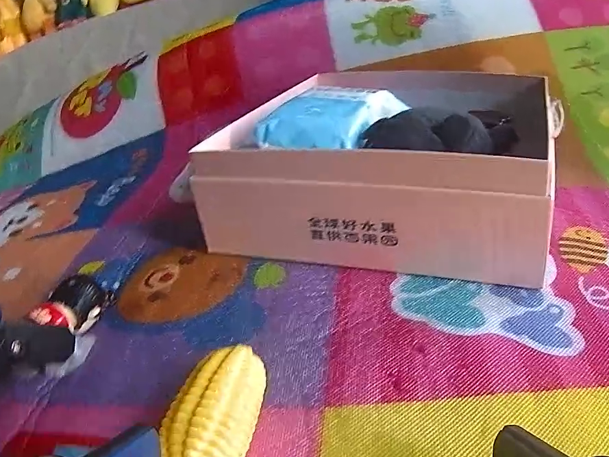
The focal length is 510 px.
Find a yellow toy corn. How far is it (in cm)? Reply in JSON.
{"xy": [216, 418], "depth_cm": 16.9}
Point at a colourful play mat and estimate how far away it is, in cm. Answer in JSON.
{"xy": [455, 394], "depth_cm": 19.9}
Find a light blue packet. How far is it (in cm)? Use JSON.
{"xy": [329, 120], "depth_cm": 29.0}
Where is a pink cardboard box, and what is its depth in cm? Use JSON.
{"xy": [373, 219], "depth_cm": 25.8}
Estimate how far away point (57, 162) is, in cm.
56.9
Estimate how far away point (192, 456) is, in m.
0.159
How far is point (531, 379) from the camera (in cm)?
19.8
